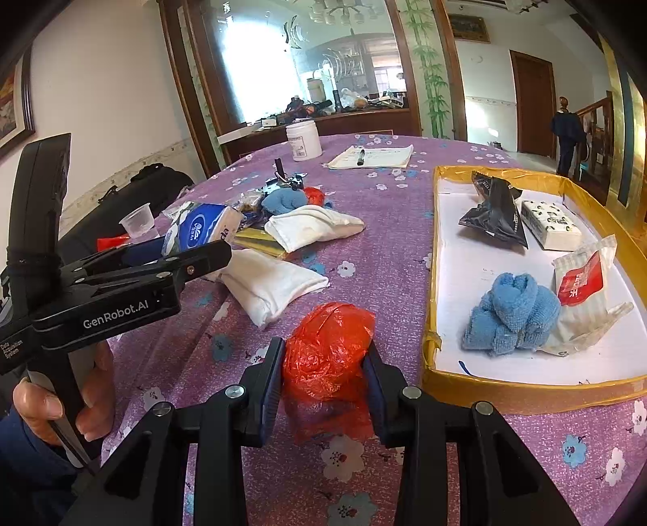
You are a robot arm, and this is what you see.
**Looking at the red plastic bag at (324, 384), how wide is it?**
around 3.3 cm

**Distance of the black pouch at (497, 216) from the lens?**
around 19.1 cm

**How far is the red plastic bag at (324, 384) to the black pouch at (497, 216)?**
around 22.3 cm

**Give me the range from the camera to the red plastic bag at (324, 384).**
around 9.3 cm

